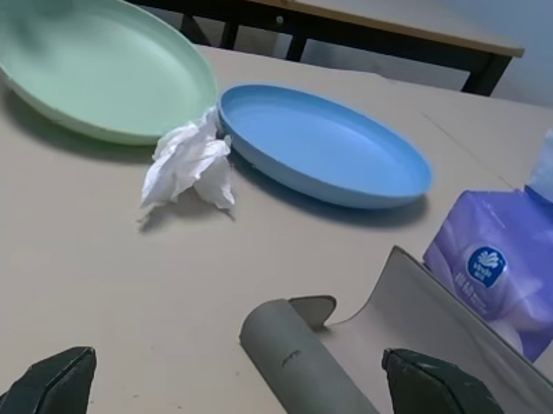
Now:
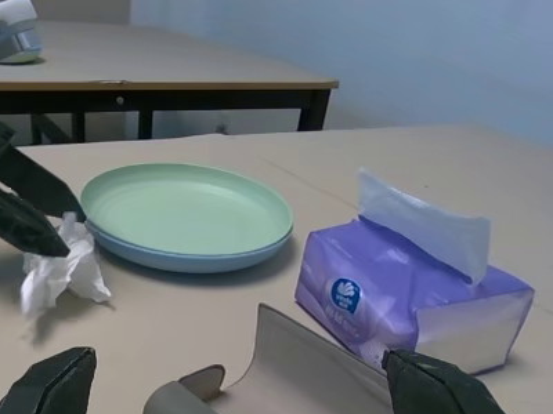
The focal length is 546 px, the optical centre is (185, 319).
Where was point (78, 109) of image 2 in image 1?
[233, 20]
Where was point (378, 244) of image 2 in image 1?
[539, 222]
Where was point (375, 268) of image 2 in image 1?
[529, 245]
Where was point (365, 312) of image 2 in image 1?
[504, 289]
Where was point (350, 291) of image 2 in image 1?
[493, 263]
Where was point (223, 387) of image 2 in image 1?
[328, 322]
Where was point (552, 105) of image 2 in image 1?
out of view
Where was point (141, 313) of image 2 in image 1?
[259, 230]
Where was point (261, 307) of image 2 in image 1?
[396, 249]
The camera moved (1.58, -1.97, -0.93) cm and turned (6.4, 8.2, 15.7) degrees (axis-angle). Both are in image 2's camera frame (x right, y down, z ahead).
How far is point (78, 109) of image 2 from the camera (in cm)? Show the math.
Match in image 1: (233, 20)
Lens distortion: small
Without the rotation = (233, 20) rotated by (-6.4, -8.2, -15.7) degrees = (84, 101)
Parallax in y = 101 − 109 = -8 px, too small to triangulate
Depth by eye ≈ 120.4 cm
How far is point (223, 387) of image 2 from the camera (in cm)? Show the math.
Match in image 1: (328, 322)
Lens distortion: small
Without the rotation = (328, 322) rotated by (-6.4, -8.2, -15.7) degrees = (252, 354)
Parallax in y = 354 − 387 = -33 px
Pixels from centre = 354 − 319 = 35 px
Depth = (focal length × move down − pixels from centre × move ahead) / parallax = (546 × (-1.97) − 35 × (-0.93)) / (-33) = (-1075.62 − (-32.55)) / (-33) = -1043.07 / (-33) = 31.6 cm
